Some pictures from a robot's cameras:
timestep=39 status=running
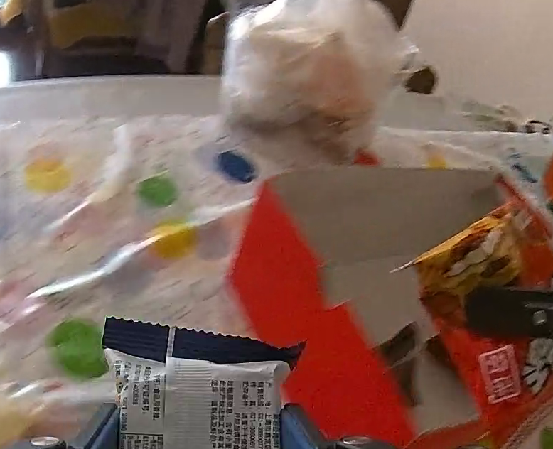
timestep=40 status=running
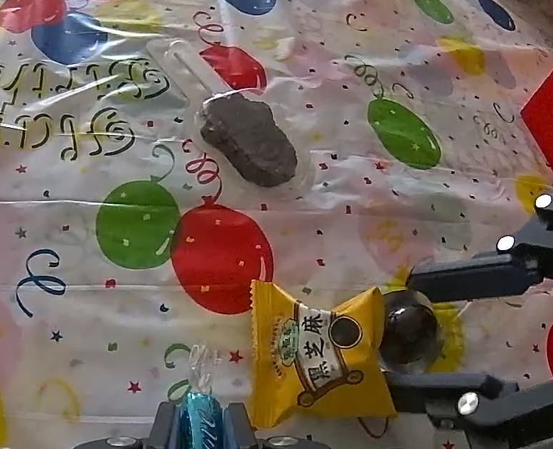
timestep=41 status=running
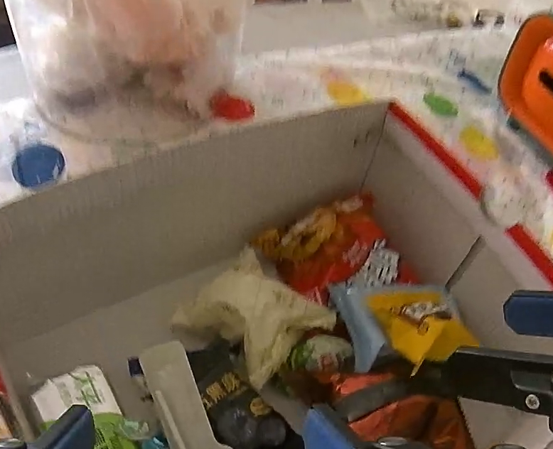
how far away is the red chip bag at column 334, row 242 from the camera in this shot 339 mm
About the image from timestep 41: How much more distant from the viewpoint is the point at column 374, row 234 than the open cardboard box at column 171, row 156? 78 mm
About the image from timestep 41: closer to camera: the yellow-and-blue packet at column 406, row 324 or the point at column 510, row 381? the point at column 510, row 381
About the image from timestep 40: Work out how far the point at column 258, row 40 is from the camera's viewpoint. 310 mm
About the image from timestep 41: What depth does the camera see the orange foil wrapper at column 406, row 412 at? 256 mm
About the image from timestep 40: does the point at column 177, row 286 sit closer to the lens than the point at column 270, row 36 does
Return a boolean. true
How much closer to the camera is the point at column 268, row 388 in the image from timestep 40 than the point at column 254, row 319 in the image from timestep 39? 230 mm
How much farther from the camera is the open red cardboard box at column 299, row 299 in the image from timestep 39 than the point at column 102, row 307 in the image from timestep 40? 161 mm
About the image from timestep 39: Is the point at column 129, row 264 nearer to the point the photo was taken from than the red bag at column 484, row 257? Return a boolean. false
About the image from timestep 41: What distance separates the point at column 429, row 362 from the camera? 276 mm
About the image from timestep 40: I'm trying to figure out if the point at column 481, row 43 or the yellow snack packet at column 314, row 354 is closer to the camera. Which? the yellow snack packet at column 314, row 354
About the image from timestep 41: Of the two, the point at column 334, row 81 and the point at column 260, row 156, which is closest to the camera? the point at column 260, row 156
